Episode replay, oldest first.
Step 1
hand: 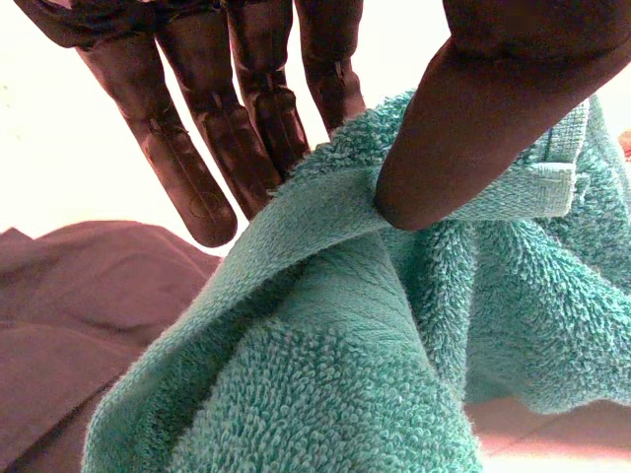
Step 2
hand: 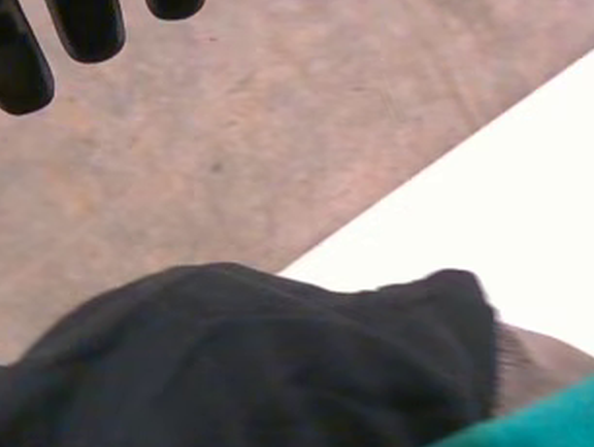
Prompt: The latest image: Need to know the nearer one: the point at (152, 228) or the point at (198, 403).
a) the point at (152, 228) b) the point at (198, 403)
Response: b)

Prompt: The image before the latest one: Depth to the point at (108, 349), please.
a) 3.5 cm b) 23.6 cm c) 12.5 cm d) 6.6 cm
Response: b)

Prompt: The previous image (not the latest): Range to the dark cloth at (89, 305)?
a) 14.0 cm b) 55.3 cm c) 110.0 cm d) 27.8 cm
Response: d)

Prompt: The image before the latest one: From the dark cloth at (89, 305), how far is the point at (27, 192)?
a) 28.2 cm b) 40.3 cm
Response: b)

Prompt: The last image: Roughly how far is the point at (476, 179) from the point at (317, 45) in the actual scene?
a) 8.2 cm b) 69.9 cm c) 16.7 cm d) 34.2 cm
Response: c)

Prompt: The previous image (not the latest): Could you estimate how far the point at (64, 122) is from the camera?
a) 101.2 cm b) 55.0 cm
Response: b)

